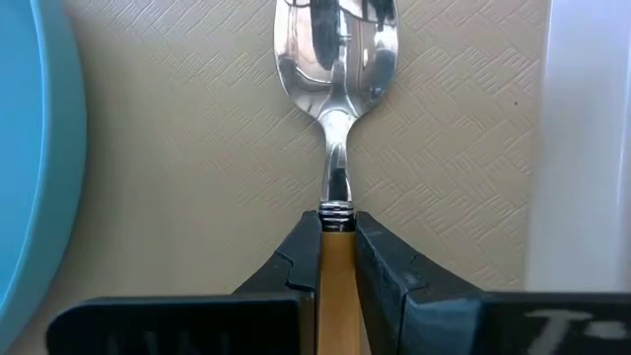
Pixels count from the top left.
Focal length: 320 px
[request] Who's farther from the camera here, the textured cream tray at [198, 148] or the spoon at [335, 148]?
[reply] textured cream tray
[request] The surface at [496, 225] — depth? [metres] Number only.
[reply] 0.102
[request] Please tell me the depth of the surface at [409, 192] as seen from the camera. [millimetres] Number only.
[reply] 110
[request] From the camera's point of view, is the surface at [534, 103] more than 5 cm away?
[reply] yes
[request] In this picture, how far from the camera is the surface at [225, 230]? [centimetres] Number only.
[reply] 12.5
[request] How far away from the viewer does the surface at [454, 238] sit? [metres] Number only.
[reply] 0.105
